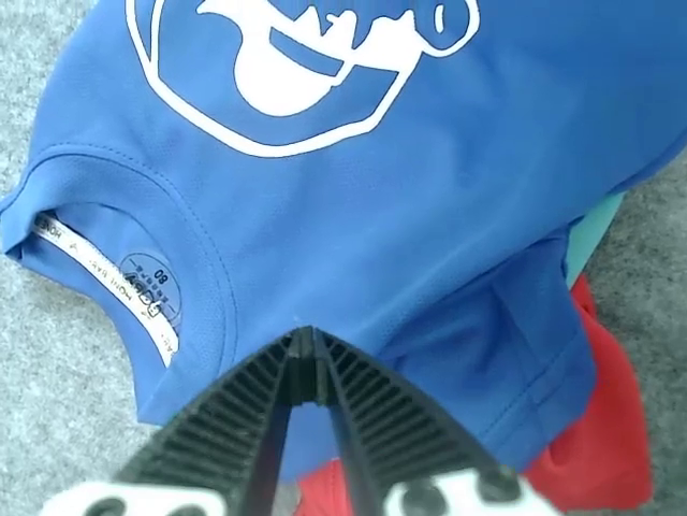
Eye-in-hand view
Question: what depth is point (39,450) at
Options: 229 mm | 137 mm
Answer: 229 mm

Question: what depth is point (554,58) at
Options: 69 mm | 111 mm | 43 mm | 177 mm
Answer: 177 mm

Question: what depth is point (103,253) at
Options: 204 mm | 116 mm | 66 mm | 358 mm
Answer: 204 mm

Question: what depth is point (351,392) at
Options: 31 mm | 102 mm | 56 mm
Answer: 102 mm

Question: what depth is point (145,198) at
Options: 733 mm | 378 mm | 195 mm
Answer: 195 mm

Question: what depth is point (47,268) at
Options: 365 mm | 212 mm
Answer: 212 mm

